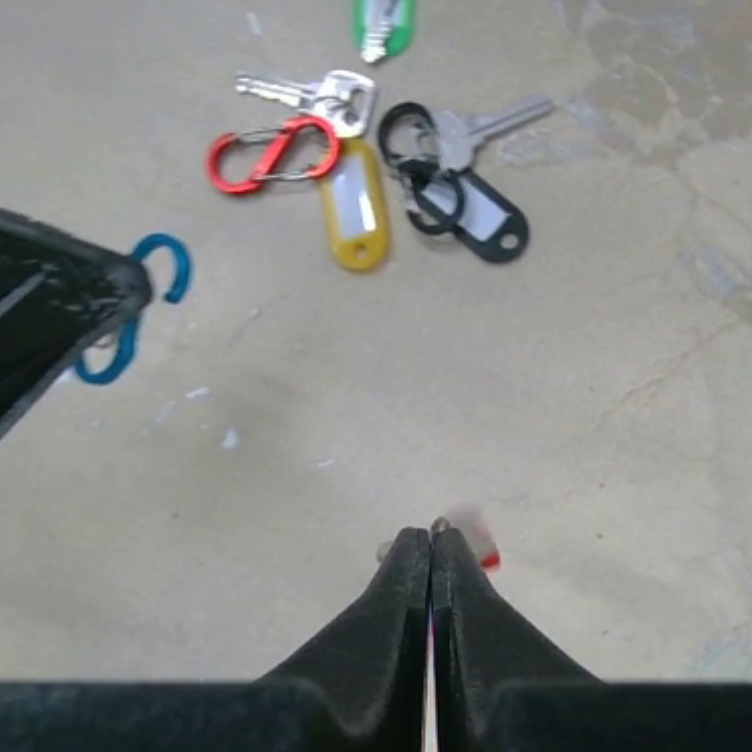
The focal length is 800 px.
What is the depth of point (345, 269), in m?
0.290
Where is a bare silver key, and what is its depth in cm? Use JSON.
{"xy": [460, 134], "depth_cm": 28.5}
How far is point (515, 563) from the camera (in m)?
0.282
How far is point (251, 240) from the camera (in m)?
0.294
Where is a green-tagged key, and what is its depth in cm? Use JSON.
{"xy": [380, 33], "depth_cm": 28.9}
